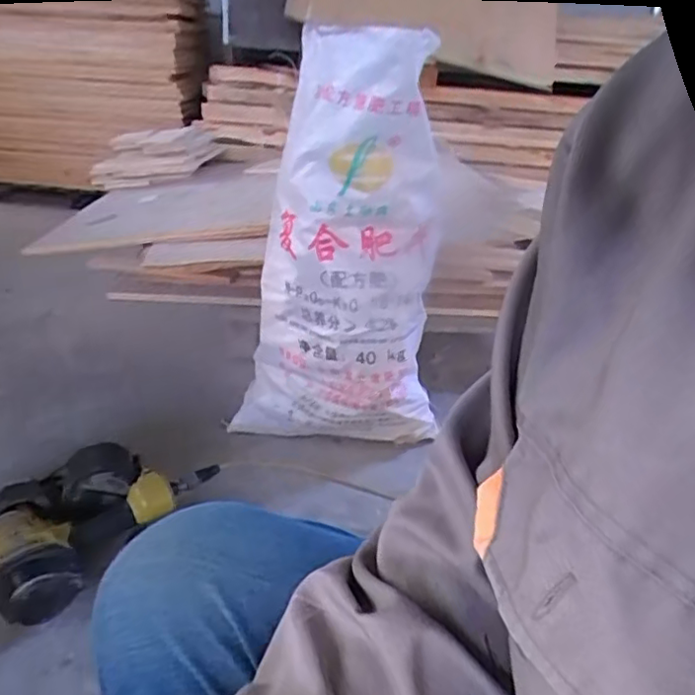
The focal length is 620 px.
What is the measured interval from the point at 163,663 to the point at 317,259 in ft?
3.035

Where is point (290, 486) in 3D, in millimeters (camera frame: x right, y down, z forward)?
(-112, 274, 1232)

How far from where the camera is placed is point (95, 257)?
163.8 centimetres

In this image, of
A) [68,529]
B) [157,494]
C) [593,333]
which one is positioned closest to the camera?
[593,333]

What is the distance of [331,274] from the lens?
122.7 centimetres

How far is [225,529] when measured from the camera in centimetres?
42.5

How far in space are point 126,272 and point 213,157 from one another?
99.2 centimetres

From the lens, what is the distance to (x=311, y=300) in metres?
1.267

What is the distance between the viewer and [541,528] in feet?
0.761

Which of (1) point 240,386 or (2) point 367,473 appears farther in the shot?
(1) point 240,386

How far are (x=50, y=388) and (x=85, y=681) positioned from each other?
85.1 cm

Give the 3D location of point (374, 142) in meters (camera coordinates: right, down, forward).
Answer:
(0.049, -0.371, 1.132)

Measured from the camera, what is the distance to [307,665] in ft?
1.011

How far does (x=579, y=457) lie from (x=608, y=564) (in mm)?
37

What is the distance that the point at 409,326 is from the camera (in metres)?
1.317

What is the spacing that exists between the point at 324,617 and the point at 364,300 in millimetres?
938

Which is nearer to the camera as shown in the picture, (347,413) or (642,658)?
(642,658)

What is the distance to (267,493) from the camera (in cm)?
121.3

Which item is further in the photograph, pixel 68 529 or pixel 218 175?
pixel 218 175

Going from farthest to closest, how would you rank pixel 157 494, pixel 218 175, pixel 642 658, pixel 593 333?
pixel 218 175, pixel 157 494, pixel 593 333, pixel 642 658

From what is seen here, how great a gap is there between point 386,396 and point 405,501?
3.181ft

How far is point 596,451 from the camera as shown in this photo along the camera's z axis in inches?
8.60

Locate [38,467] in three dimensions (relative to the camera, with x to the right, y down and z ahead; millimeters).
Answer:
(-677, 262, 1366)
